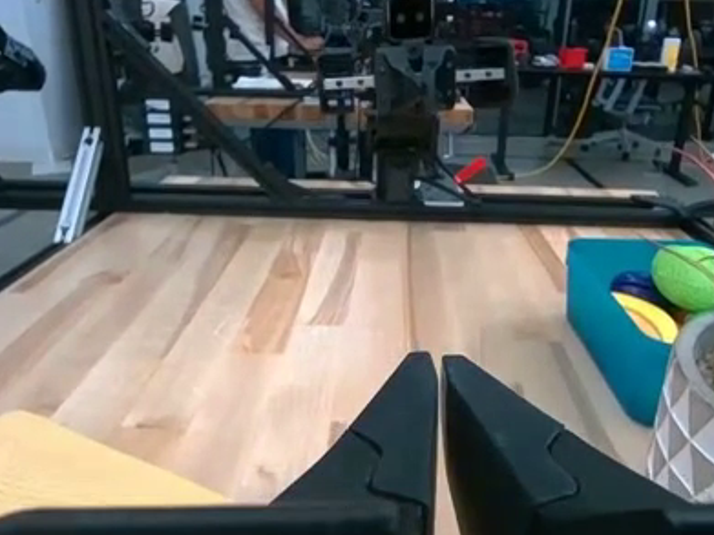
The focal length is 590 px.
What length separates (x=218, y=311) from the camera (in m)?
0.528

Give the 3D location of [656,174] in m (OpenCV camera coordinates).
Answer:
(2.216, -0.689, 4.261)

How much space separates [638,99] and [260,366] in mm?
4600

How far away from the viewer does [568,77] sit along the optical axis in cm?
416.5

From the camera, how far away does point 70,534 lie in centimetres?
3.6

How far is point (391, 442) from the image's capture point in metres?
0.071

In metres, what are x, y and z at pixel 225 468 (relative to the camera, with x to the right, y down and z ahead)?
(-0.074, 0.115, 0.342)

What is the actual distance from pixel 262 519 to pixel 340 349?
435mm

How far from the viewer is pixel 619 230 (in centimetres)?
75.7

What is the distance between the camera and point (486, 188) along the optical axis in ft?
2.974

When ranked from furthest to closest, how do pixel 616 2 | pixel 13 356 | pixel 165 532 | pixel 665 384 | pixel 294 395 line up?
pixel 616 2, pixel 13 356, pixel 294 395, pixel 665 384, pixel 165 532

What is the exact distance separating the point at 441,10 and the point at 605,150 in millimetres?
4507

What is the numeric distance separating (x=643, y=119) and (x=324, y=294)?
450.2 cm

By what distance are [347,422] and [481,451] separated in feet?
1.027

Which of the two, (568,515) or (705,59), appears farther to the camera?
(705,59)

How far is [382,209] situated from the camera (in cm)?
77.2

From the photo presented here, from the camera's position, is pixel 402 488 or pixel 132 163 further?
pixel 132 163

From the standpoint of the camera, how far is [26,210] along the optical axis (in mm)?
788

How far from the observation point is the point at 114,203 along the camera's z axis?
78.2cm

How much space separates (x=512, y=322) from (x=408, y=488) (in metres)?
0.470

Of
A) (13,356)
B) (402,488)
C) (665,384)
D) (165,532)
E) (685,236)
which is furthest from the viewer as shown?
(685,236)

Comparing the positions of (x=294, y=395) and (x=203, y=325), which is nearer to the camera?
(x=294, y=395)

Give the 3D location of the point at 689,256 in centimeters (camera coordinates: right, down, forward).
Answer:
(27.9, -0.9, 48.1)
